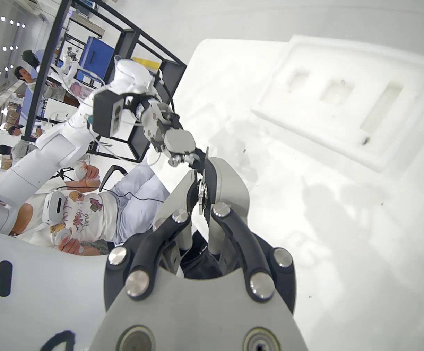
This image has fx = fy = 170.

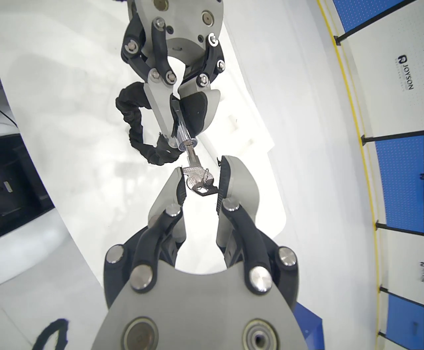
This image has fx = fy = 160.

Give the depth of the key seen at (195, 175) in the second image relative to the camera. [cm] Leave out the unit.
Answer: 12.0
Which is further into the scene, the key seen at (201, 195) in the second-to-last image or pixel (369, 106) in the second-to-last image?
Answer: pixel (369, 106) in the second-to-last image
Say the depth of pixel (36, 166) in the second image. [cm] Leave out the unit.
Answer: 29.9
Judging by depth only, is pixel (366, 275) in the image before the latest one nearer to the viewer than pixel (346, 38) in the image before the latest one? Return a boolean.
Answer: true
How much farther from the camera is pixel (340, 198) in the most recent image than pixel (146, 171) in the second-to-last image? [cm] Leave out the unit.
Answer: 98.4
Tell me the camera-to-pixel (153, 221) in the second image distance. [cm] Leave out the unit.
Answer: 8.5
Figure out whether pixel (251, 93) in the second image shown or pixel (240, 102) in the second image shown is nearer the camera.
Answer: pixel (240, 102) in the second image shown
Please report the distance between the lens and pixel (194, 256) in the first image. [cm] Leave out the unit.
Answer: 91.7
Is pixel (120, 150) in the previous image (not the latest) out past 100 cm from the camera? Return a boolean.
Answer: true
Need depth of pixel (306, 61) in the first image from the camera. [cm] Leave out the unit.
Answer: 36.1
